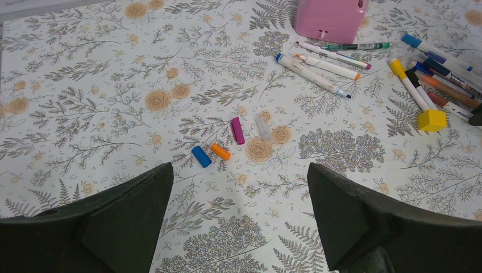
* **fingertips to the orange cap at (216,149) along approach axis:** 13.7 cm.
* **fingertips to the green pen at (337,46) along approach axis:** 31.9 cm.
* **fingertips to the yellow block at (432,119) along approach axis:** 17.5 cm.
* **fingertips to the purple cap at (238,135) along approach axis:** 15.9 cm.
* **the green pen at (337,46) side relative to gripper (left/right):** Right.
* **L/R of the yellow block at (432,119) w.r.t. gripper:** Right.
